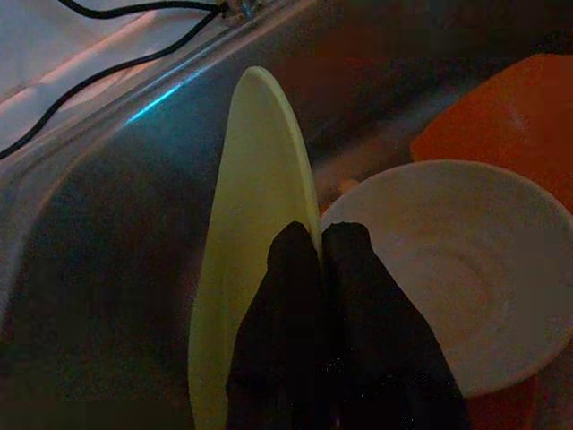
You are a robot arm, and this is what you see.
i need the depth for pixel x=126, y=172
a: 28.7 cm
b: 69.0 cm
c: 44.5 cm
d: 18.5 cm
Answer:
a
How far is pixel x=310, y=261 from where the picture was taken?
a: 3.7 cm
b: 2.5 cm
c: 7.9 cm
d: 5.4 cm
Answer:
c
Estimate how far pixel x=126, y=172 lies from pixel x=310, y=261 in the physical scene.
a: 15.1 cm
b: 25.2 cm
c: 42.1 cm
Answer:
b
